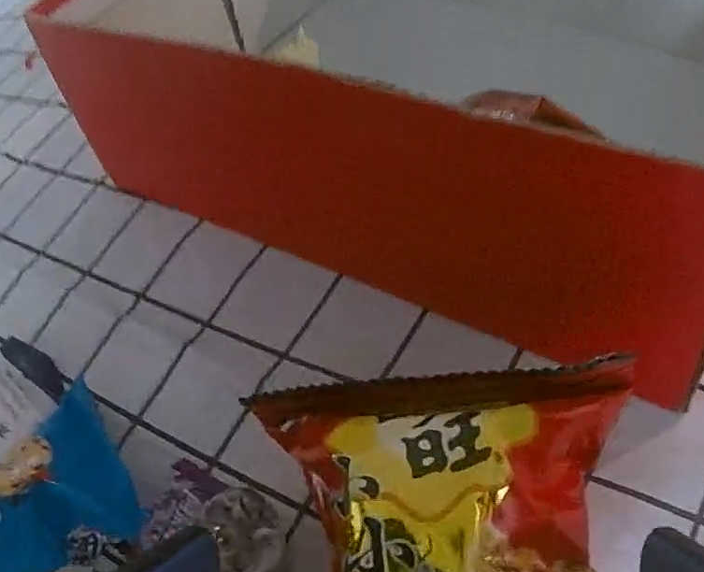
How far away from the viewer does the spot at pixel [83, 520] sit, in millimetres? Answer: 196 millimetres
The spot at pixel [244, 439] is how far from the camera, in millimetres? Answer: 237 millimetres
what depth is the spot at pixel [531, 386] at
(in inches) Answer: 6.4 inches
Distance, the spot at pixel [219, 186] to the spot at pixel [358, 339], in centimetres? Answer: 8.3 centimetres
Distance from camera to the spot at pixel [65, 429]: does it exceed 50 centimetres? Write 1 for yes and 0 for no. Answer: 0
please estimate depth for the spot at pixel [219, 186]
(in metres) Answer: 0.271 metres
